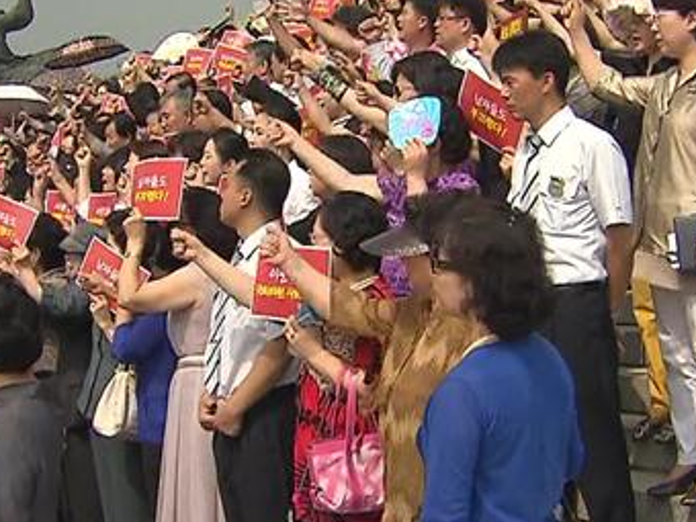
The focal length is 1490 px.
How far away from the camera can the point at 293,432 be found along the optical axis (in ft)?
16.3

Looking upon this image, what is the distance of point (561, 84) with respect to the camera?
483 cm

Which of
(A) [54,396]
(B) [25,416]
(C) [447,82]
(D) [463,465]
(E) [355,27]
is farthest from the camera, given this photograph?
(E) [355,27]

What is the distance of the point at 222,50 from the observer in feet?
33.2

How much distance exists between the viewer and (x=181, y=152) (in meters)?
6.38

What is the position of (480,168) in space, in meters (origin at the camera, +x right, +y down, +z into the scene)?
(0.51, -0.36, 5.86)

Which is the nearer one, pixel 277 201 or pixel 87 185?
pixel 277 201

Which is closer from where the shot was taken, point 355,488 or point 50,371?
point 355,488

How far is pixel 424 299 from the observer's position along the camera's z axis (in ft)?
13.2

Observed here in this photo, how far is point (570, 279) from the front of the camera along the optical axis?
4699 millimetres

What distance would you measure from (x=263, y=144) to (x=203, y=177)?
33cm

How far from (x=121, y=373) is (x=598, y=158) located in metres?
2.06

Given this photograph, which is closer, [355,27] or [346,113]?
[346,113]

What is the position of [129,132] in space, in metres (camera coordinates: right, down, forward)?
(-1.33, -0.79, 9.04)

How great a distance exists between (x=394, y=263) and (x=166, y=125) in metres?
4.04

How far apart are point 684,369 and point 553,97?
1.11 m

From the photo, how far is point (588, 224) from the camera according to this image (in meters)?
4.73

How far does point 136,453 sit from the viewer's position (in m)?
5.90

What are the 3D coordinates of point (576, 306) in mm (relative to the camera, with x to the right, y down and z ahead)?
(707, 140, 4693)

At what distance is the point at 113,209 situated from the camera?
5888mm

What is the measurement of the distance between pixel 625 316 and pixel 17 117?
10.1 metres

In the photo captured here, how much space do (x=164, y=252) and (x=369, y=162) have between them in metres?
0.83

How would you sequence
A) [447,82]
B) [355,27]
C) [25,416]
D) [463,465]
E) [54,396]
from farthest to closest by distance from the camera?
[355,27], [54,396], [447,82], [25,416], [463,465]
